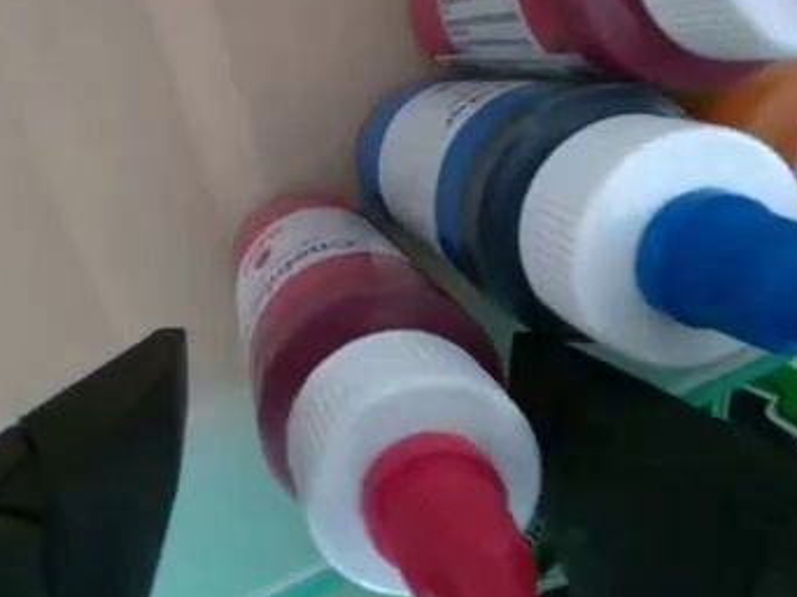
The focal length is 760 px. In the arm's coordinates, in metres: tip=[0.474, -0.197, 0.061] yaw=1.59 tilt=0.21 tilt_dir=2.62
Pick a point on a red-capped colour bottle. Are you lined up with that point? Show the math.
Red-capped colour bottle: pixel (374, 402)
Going straight down, the gripper lands at: (359, 365)
Gap right in the image ≈ -0.005 m
Gap up in the image ≈ 0.007 m, ignoring height (the point only appears below the landing spot because of the viewpoint)
Image right, in the arm's axes = (cos(yaw), sin(yaw)) = (cos(1.59), sin(1.59)) = (-0.019, 1.000)
Image up, in the arm's axes = (-sin(yaw), cos(yaw)) = (-1.000, -0.019)
Move = gap right * image right + gap up * image up = -0.005 * (-0.019, 1.000) + 0.007 * (-1.000, -0.019) = (-0.007, -0.005) m
Goal = tip + move = (0.474, -0.197) + (-0.007, -0.005) = (0.467, -0.202) m
Distance to move = sqrt((-0.007)^2 + (-0.005)^2) = 0.009 m
Lined up (within 0.02 m)? 0.009 < 0.02, so yes
